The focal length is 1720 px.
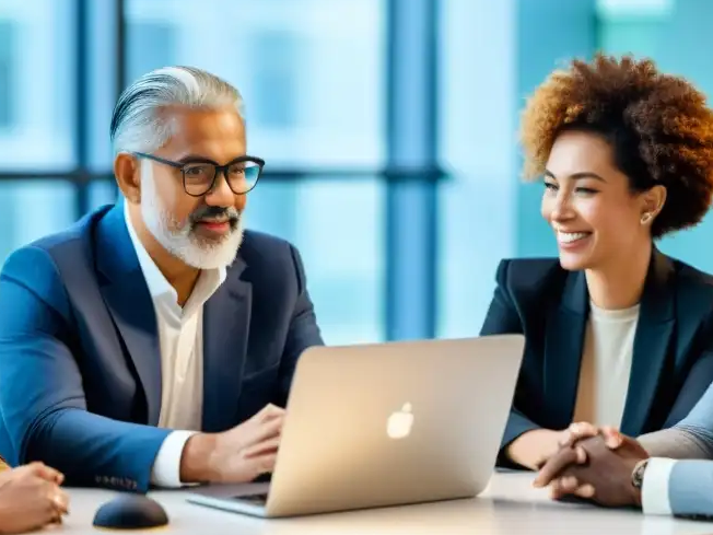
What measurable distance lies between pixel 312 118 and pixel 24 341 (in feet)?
17.0

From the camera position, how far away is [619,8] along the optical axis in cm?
773

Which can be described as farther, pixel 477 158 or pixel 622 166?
pixel 477 158

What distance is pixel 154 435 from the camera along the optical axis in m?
2.71

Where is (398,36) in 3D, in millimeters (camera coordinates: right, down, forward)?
(193, -1058, 7894)

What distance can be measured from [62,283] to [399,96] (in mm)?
5059

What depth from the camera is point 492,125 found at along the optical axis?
7616mm

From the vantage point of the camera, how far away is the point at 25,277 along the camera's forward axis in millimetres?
2950

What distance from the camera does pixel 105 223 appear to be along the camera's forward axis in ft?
10.2

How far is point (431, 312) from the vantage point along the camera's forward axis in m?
7.88

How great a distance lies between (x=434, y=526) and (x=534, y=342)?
0.87m

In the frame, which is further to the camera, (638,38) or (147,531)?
(638,38)

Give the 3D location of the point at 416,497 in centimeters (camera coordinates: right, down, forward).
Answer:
(9, 35, 264)

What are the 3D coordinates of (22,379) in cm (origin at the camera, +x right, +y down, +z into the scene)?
(-56, 19, 285)

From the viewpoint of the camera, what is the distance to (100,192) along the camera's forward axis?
633cm

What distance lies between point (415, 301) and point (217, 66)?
4.57ft

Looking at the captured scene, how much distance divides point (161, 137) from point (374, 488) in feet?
2.80

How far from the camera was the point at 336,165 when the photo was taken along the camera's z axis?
743 centimetres

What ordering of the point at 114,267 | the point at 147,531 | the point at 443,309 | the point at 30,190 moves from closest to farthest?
1. the point at 147,531
2. the point at 114,267
3. the point at 30,190
4. the point at 443,309

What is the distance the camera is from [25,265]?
2.96 meters

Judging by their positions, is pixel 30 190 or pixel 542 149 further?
pixel 30 190

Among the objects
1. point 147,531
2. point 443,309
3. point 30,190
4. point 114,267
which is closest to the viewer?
point 147,531

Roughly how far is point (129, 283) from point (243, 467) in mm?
505
